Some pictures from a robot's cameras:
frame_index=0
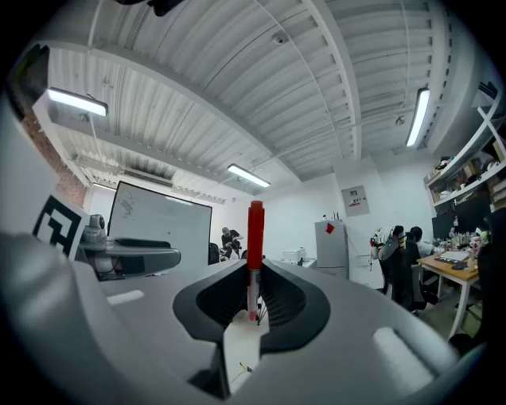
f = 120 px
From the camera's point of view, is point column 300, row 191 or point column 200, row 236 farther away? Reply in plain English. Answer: Looks like point column 300, row 191.
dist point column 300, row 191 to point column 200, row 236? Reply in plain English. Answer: Somewhere around 2.53 m.
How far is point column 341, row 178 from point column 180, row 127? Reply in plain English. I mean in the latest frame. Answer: The distance is about 3.12 m.
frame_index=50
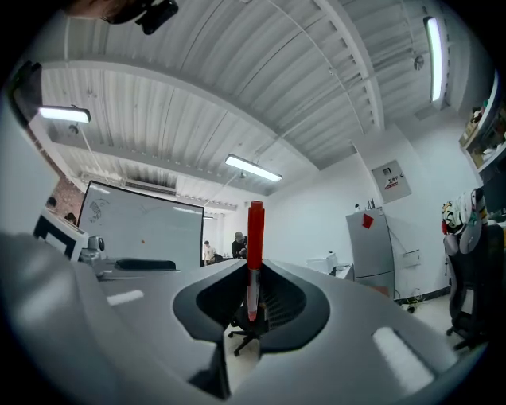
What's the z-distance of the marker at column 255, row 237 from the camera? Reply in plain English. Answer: I'd say 0.10 m.
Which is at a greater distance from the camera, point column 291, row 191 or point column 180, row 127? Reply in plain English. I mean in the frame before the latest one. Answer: My answer is point column 291, row 191.
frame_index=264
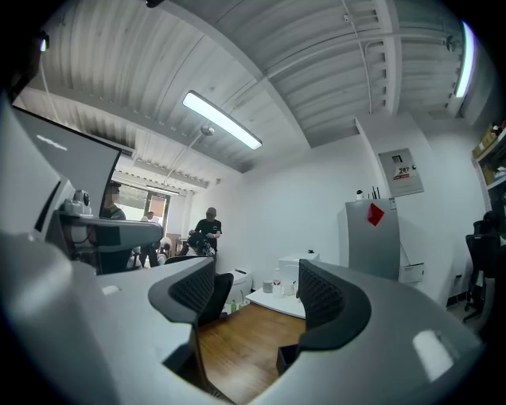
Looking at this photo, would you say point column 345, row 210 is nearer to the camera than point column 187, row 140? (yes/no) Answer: yes
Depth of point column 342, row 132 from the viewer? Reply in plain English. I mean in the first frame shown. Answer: It's roughly 1.57 m from the lens.
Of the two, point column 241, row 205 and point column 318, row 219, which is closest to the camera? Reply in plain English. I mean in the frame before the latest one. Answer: The closer one is point column 318, row 219.
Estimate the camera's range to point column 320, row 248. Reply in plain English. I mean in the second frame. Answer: 2.03 m from the camera.
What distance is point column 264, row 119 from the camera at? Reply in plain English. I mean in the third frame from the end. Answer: About 1.53 m from the camera.
